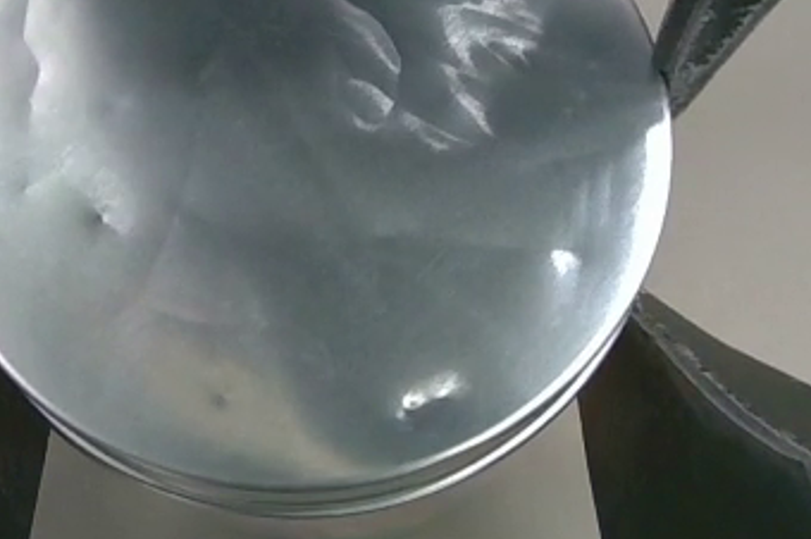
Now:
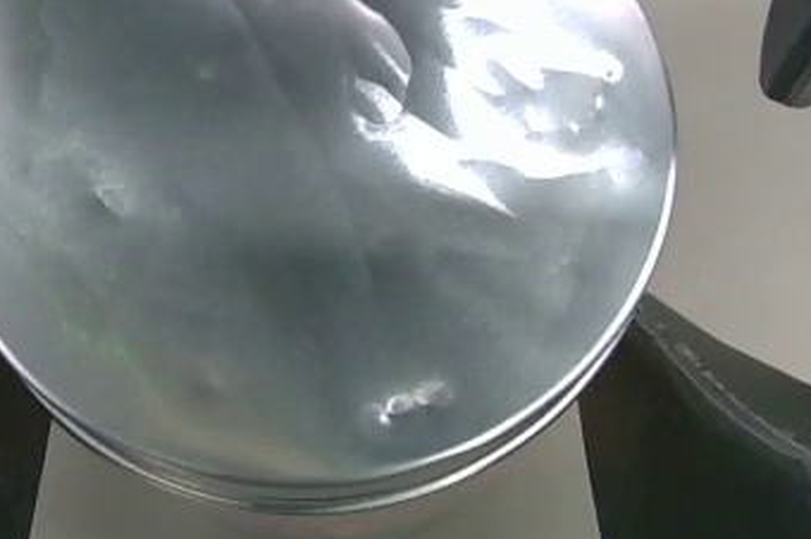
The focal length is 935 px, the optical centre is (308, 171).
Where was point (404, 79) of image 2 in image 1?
moved
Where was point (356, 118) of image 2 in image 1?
moved
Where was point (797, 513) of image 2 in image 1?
on the gripper
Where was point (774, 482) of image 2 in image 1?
on the gripper
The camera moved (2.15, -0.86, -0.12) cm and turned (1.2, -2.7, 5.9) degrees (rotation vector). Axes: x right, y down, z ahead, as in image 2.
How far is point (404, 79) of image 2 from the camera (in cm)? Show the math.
Same point in image 1: it moved, so can't triangulate
Depth by eye: about 9.9 cm
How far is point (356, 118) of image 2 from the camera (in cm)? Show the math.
Same point in image 1: it moved, so can't triangulate
Depth by eye: about 9.8 cm
